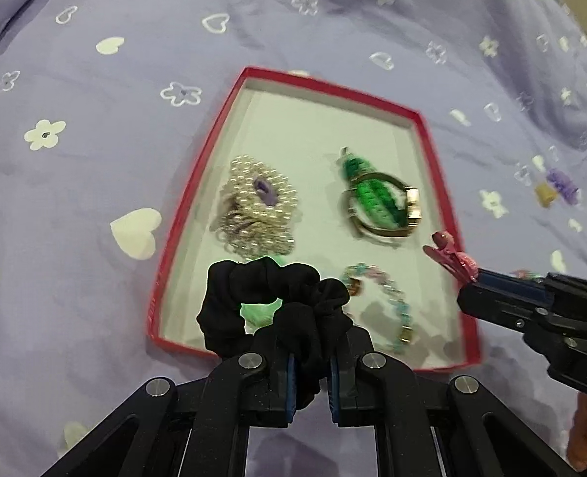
<question>Camera distance of the purple bedsheet @ x=103, y=197?</question>
<answer>about 7.5 inches</answer>
<question>How far would I have to move to get from the purple bedsheet @ x=103, y=197 to the black scrunchie @ x=268, y=297 in a straight line?</question>
<answer>about 6.4 inches</answer>
<question>From the camera's point of view, which is nearer: the pearl brooch @ x=257, y=202 or the black scrunchie @ x=268, y=297?</question>
<answer>the black scrunchie</answer>
<question>What is the direct line distance between the surface at x=506, y=33 and the red tray @ x=337, y=91?</question>
<answer>about 17.5 inches</answer>
<question>Pick the nearer of the surface at x=384, y=243 and the red tray @ x=337, y=91.</question>
<answer>the surface at x=384, y=243</answer>
<question>Does the surface at x=519, y=225 appear closer to the camera than the surface at x=334, y=261 in this picture?</question>
<answer>nope</answer>
<question>Distance, the pearl brooch @ x=257, y=202 to the surface at x=384, y=243?</question>
<answer>about 4.2 inches</answer>
<question>I want to know how far the surface at x=135, y=67 is from the camera.</question>
<answer>about 10.2 inches</answer>
